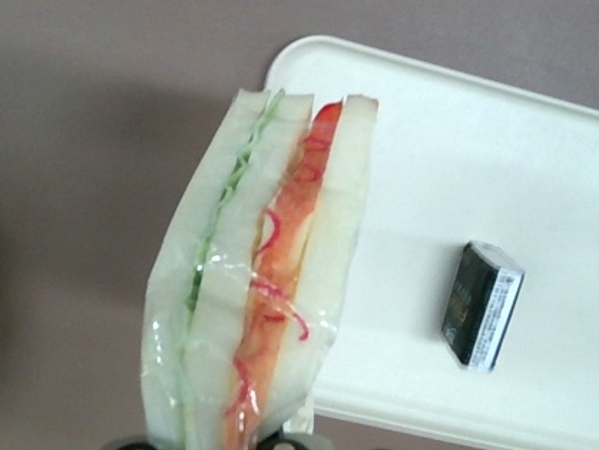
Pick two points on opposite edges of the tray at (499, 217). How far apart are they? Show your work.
Physical span ≈ 27.5 cm
Edges: (439, 438), (533, 93)
Span in pixels = √((533 - 439)² + (438 - 93)²) = 358 px
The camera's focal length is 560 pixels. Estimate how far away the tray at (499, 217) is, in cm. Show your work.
Distance = focal length · physical span / span in pixels = 560 · 27.5 / 358 = 43.0 cm
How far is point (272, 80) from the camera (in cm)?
37.3
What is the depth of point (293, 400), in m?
0.125
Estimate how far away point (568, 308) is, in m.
0.420
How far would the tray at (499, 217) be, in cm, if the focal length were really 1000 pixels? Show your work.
Distance = focal length · physical span / span in pixels = 1000 · 27.5 / 358 = 76.8 cm
